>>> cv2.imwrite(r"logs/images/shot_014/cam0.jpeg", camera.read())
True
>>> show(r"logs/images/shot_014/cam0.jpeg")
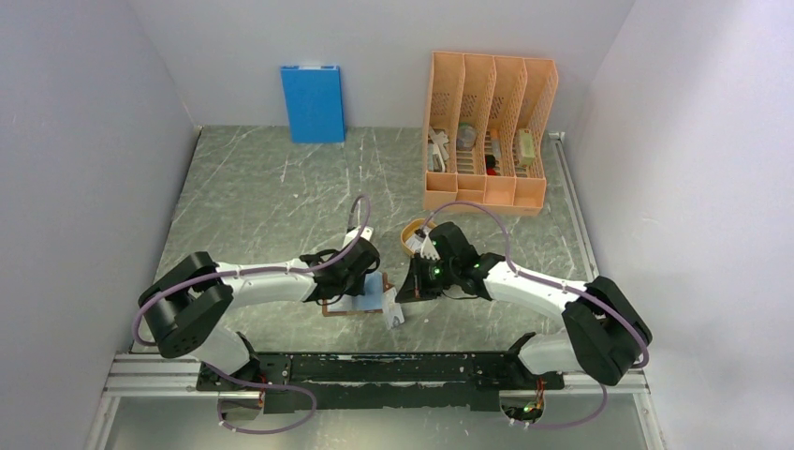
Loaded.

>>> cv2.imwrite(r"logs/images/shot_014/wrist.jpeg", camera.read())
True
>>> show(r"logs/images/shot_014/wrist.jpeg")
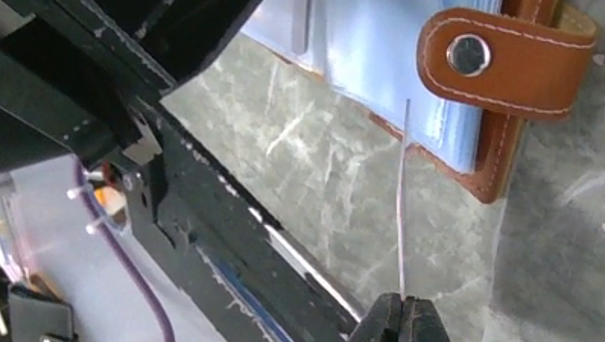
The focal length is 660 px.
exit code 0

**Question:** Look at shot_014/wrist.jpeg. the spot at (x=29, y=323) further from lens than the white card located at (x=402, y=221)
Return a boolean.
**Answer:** true

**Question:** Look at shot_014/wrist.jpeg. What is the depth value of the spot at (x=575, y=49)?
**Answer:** 13.7 cm

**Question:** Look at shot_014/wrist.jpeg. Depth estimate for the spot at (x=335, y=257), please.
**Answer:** 28.4 cm

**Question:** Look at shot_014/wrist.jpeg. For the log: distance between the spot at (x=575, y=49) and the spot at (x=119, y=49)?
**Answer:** 10.4 cm

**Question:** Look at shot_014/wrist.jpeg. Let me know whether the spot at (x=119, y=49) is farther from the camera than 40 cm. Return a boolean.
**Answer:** false

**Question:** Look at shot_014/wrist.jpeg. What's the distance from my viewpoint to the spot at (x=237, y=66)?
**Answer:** 29.8 cm

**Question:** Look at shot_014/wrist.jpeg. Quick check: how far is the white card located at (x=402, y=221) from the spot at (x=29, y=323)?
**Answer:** 67.4 cm

